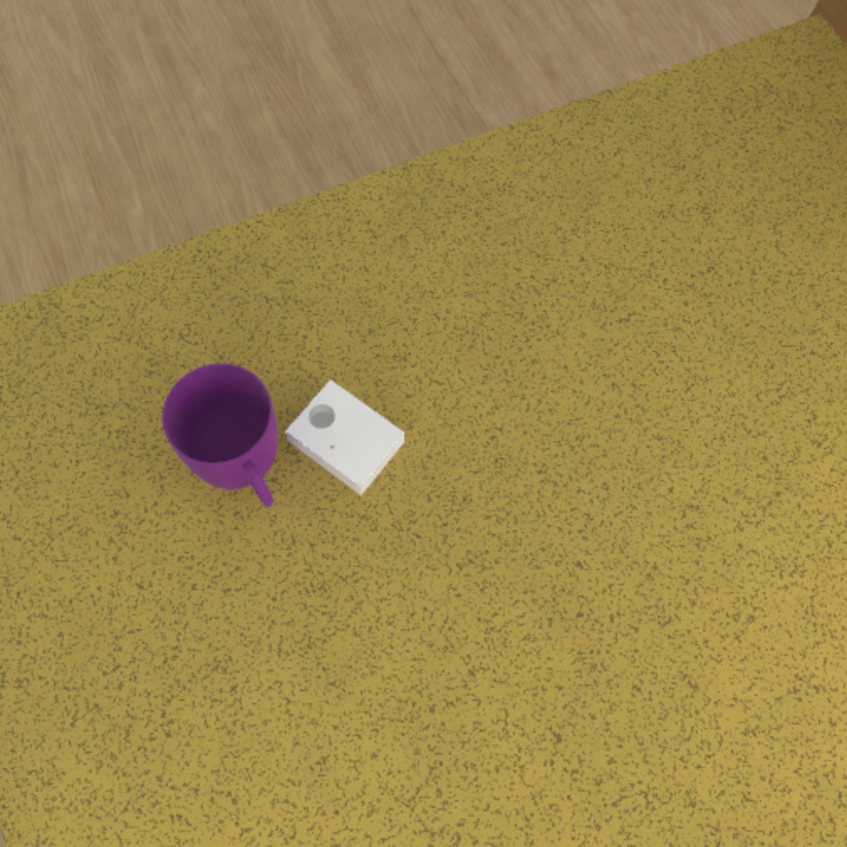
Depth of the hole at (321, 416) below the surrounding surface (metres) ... 0.02
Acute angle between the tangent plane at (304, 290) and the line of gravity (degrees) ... 90
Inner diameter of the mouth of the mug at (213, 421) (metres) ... 0.09
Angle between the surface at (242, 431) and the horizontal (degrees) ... 0
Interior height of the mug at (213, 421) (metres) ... 0.08
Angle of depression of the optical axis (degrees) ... 69
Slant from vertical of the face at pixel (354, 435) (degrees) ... 90
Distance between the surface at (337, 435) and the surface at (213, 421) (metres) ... 0.13
